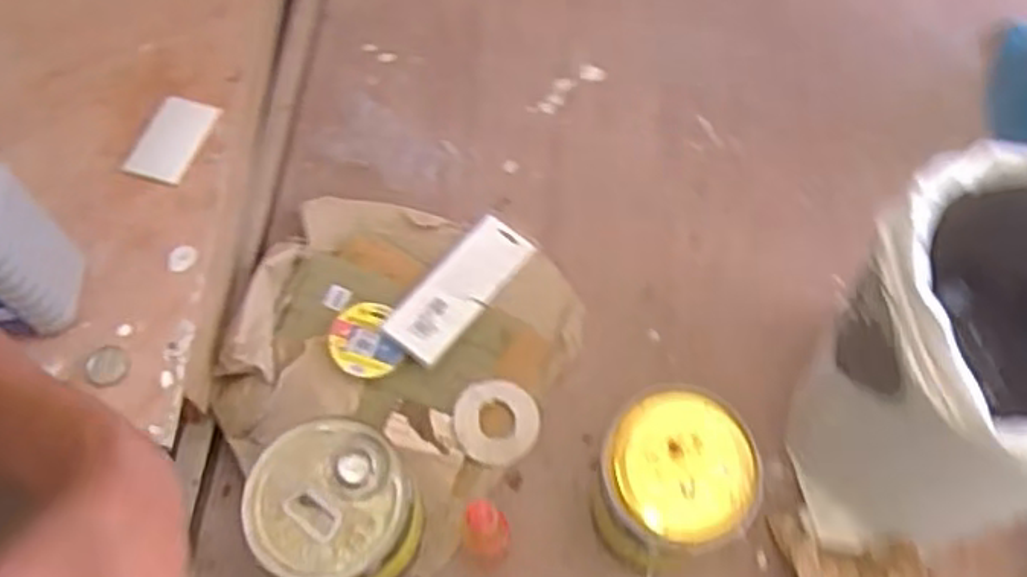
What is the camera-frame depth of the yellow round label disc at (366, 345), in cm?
113.0
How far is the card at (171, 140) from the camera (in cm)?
105.1
